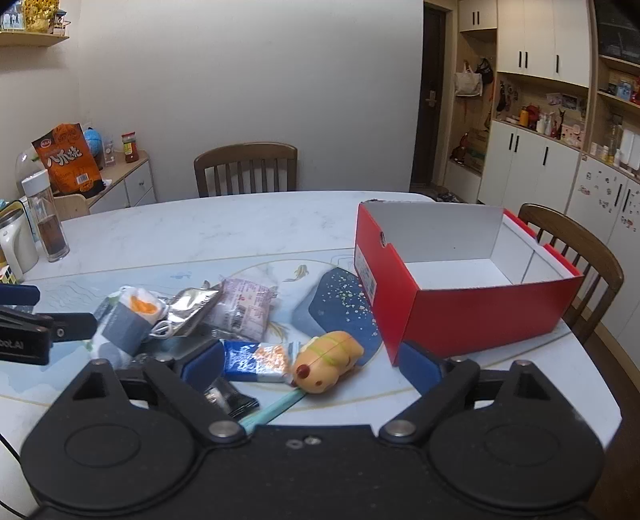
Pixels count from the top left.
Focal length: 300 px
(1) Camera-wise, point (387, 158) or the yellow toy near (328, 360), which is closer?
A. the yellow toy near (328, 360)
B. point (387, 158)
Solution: A. the yellow toy near (328, 360)
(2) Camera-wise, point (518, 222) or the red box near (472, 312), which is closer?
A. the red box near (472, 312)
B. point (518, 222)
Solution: A. the red box near (472, 312)
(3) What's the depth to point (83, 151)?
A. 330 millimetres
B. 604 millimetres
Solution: B. 604 millimetres
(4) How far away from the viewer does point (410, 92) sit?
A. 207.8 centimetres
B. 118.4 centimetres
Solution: B. 118.4 centimetres
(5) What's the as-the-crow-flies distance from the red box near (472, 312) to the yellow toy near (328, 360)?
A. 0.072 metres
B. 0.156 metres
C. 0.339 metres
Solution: B. 0.156 metres
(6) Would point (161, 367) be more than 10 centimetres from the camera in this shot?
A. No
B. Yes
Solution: A. No
